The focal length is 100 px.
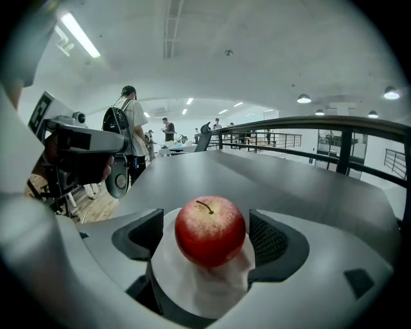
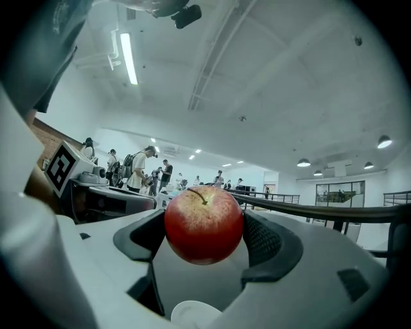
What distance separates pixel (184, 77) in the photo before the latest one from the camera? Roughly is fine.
about 2.24 meters
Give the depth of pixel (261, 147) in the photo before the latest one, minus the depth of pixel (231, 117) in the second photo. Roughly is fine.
-2.46 meters
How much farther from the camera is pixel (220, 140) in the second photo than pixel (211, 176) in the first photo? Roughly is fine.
2.95 meters
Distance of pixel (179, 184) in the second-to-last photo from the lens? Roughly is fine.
about 0.33 meters
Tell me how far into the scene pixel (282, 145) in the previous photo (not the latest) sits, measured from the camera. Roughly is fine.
about 4.44 meters
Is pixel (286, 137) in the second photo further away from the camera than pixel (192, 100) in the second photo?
yep
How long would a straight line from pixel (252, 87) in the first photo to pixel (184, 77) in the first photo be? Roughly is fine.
about 2.43 meters
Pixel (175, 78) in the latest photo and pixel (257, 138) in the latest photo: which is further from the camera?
pixel (257, 138) in the latest photo
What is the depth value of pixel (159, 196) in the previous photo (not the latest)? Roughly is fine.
about 0.26 meters
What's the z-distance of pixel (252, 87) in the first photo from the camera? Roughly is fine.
about 2.82 meters
